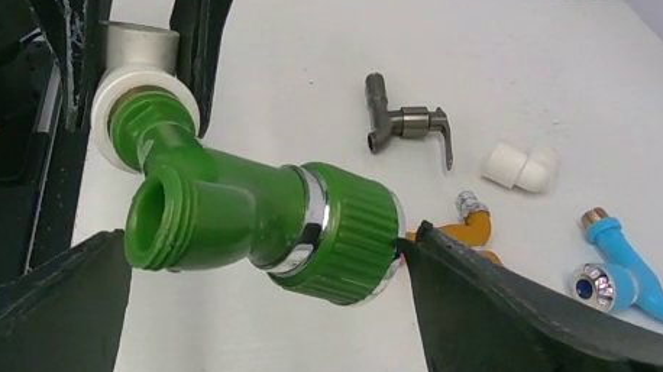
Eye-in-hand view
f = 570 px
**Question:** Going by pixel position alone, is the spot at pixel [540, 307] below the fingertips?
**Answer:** Yes.

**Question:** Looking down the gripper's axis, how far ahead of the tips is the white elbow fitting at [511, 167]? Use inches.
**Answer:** 9.5 inches ahead.

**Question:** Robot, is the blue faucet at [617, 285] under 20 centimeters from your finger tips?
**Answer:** no

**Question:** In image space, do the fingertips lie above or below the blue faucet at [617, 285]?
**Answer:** In the image, the fingertips are above the blue faucet at [617, 285].

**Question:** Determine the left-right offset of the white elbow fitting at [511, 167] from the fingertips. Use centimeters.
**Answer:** 21.0 centimeters to the right, roughly.

